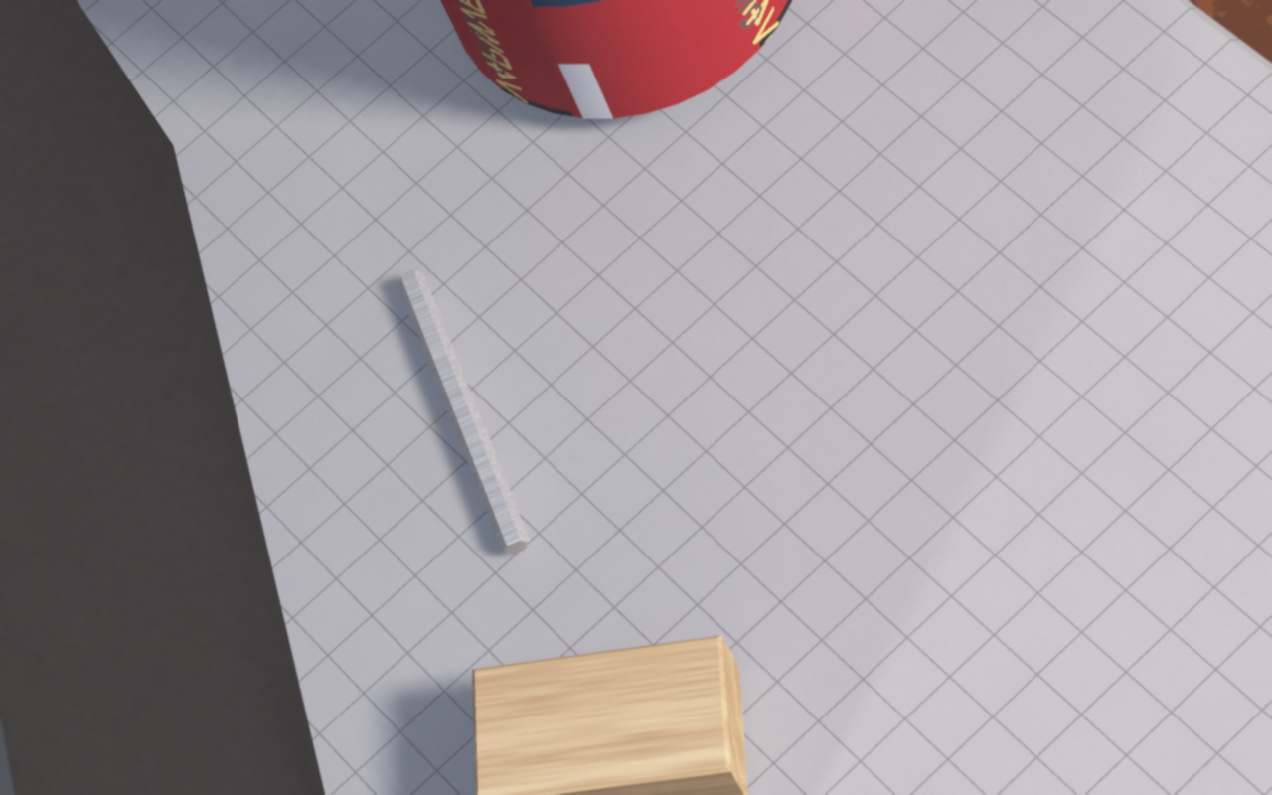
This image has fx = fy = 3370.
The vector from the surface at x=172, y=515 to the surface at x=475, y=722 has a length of 65 mm.
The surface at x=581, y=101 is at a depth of 627 mm.
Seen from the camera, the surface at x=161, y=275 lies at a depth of 603 mm.
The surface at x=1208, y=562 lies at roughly 570 mm from the camera.
